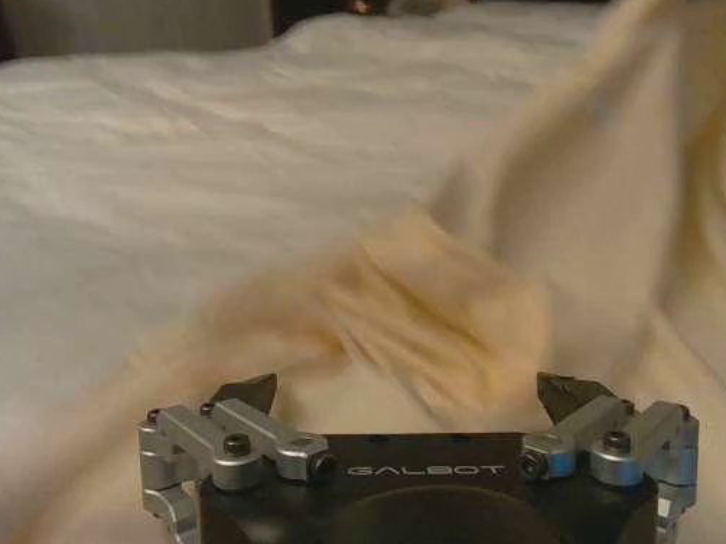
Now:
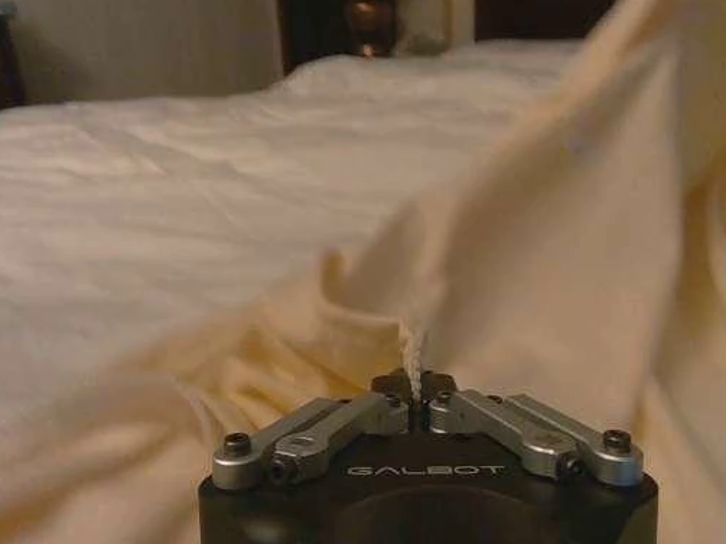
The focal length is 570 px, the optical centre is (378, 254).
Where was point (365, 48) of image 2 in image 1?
[358, 4]
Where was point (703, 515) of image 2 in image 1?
[697, 398]
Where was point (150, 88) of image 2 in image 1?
[138, 39]
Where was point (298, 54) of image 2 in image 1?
[286, 6]
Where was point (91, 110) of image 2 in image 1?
[100, 65]
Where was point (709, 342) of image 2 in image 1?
[700, 283]
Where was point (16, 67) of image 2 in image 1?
[2, 14]
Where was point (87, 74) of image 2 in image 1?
[72, 23]
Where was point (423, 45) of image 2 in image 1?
[417, 3]
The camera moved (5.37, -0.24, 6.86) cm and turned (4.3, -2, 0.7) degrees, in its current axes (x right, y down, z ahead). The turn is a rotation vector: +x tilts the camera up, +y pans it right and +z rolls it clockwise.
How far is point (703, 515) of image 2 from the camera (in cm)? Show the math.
Same point in image 1: (697, 398)
Lens distortion: small
Without the rotation = (697, 398) rotated by (-4.3, 2, -0.7) degrees = (733, 444)
Shift in y = 444 − 515 = -71 px
Pixels from centre = 444 − 254 = 190 px
Depth = (focal length × move down − pixels from centre × move ahead) ÷ shift = (570 × (-0.24) − 190 × 6.86) ÷ (-71) = (-136.8 − 1303.4) ÷ (-71) = -1440.2 ÷ (-71) = 20.3 cm
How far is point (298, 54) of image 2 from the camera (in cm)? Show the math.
Same point in image 1: (286, 6)
Lens distortion: small
Without the rotation = (286, 6) rotated by (-4.3, 2, -0.7) degrees = (306, 57)
Shift in x = 306 − 298 = 8 px, too small to triangulate
Depth by eye ≈ 369.9 cm
